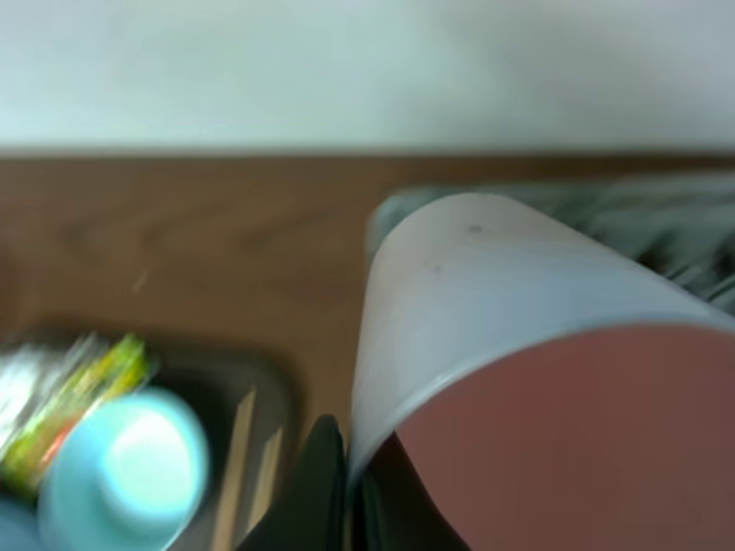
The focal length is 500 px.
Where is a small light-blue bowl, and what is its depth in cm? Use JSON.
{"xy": [123, 490], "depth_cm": 40.3}
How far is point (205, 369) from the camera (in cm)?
43.8
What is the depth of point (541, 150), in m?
0.485
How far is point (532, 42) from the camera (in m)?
0.366
